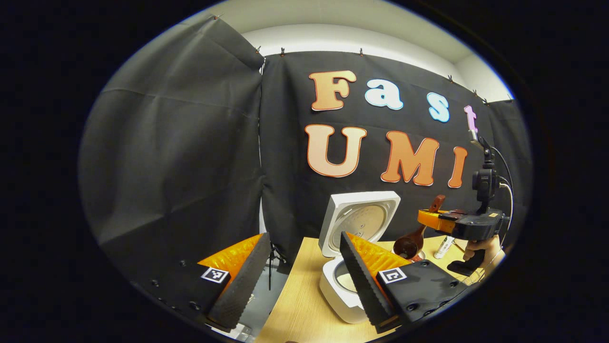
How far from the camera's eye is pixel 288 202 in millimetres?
956

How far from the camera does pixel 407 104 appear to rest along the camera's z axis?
65.4 cm

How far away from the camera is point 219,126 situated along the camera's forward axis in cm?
53.9

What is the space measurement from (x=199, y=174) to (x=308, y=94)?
0.743 m

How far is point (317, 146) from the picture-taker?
82.9 centimetres

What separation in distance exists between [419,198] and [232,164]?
1.042 meters

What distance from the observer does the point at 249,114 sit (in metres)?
0.746

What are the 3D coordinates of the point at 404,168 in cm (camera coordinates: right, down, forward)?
(55.1, -2.6, 70.6)

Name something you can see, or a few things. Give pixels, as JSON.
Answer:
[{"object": "counter", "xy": [295, 305]}, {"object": "rice cooker", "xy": [343, 267]}]

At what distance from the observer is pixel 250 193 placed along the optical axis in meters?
0.804

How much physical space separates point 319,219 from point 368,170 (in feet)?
1.498

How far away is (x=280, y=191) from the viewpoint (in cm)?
93.7

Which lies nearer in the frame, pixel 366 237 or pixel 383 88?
pixel 366 237

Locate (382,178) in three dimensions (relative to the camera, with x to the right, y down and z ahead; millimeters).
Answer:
(428, 36, 750)

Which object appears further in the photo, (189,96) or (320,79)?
(320,79)

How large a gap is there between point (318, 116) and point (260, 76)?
51.7cm

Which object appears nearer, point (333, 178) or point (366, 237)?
point (366, 237)

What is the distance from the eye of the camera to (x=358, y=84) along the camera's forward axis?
0.707 meters
